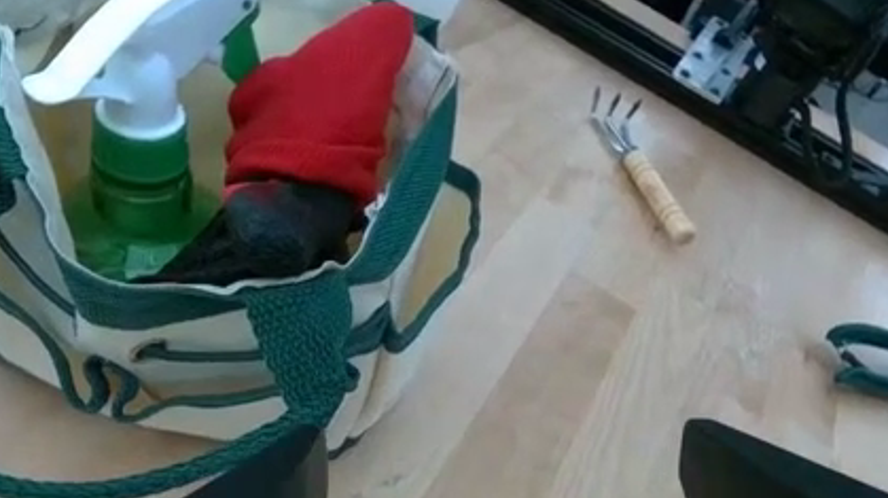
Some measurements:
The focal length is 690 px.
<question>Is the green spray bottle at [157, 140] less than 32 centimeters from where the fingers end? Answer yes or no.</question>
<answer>yes</answer>
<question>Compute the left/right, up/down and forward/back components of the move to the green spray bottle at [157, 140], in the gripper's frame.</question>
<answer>left by 9.8 centimeters / up by 3.7 centimeters / forward by 12.6 centimeters</answer>
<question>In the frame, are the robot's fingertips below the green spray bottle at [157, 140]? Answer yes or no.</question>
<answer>yes</answer>
